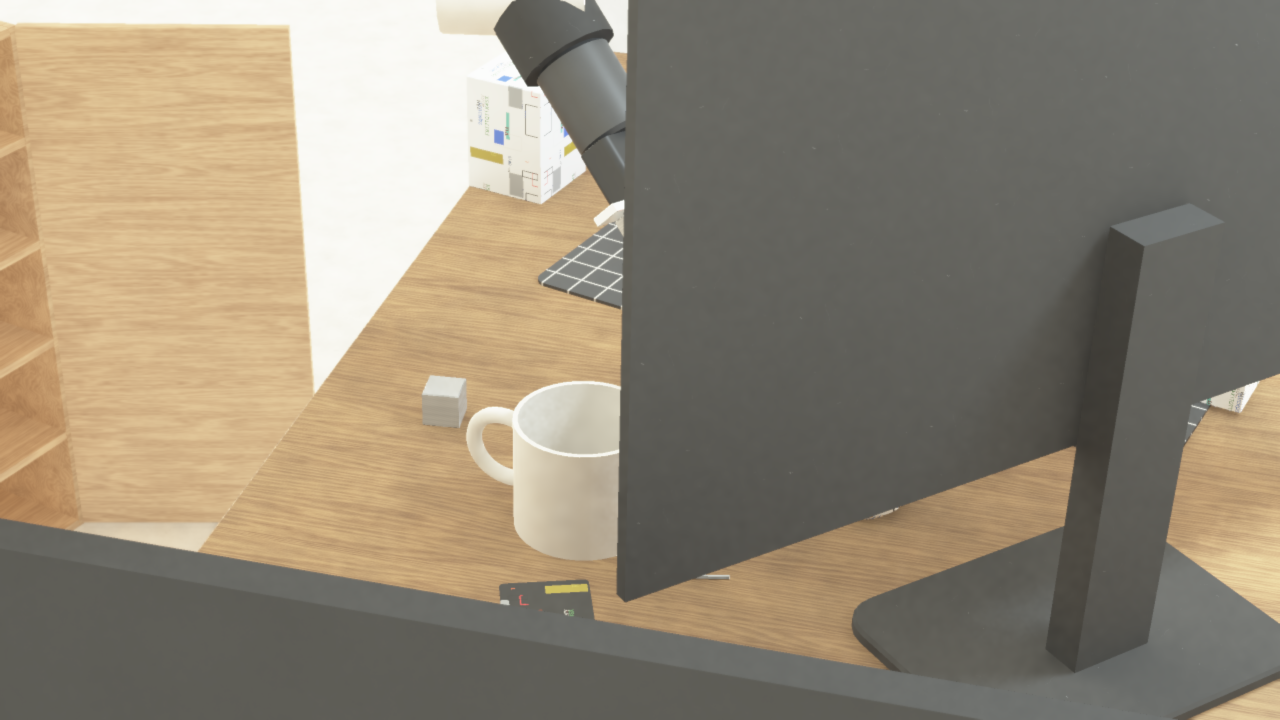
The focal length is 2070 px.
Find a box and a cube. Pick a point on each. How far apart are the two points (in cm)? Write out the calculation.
Box: pixel (516, 136), depth: about 166.4 cm
Cube: pixel (444, 401), depth: about 138.0 cm
Gap in the image plane: about 20.9 cm
Depth gap = 166.4 - 138.0 = 28.4 cm
Straight-line distance = sqrt(gap in the image plane^2 + depth gap^2) = sqrt(20.9^2 + 28.4^2) = 35.3 cm
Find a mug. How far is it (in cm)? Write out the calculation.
Position in the image: (556, 483)
Edges: (542, 388), (542, 552)
Apparent size = 552 - 388 = 164 px
True size: about 10.3 cm
Depth = focal length * true size / apparent size = 2070 * 10.3 / 164 = 130.0 cm
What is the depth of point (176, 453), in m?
2.640
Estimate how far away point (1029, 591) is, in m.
1.230
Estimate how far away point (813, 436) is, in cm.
100.3
